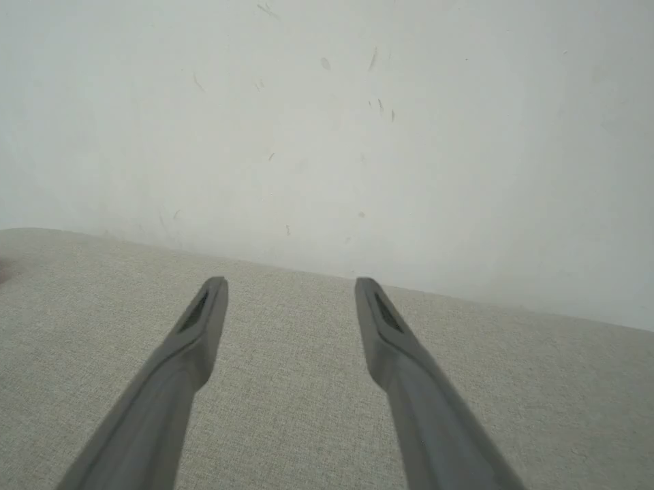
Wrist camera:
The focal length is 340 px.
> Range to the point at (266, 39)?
approx. 472mm
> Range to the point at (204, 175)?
approx. 583mm
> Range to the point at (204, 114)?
approx. 536mm
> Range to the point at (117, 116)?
approx. 575mm
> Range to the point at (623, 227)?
approx. 467mm
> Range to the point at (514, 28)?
approx. 410mm
